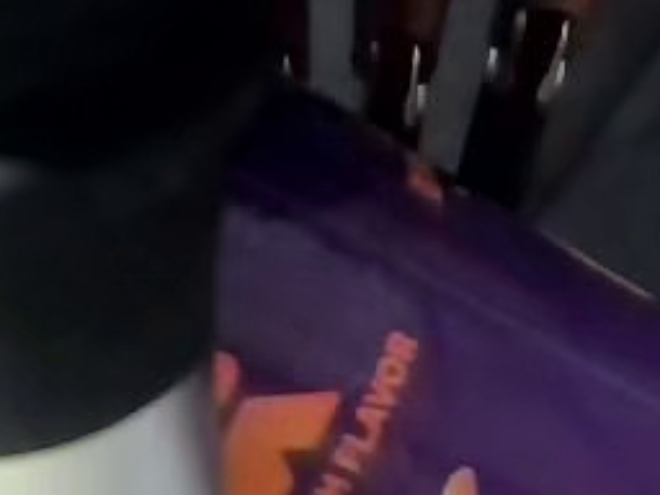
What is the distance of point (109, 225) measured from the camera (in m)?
0.054

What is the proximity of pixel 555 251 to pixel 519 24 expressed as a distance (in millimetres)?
33

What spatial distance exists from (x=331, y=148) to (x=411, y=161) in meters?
0.013

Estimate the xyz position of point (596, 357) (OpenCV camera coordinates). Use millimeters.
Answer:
(32, 13, 98)

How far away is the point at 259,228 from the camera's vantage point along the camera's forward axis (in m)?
0.080

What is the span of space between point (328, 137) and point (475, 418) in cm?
3.6

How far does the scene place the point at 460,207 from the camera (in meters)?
0.098

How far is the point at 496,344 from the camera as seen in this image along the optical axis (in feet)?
0.298

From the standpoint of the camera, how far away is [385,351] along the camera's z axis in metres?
0.085

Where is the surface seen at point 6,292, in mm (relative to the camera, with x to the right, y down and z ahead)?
(-22, 3, 53)

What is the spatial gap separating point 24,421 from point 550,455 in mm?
60

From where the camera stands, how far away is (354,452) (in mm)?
84

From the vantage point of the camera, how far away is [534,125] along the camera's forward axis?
0.128 metres

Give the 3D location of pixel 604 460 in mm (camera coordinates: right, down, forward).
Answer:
(32, 25, 95)

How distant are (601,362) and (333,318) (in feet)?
0.119

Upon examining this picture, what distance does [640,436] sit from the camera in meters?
0.098

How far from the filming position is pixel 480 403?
0.089 m
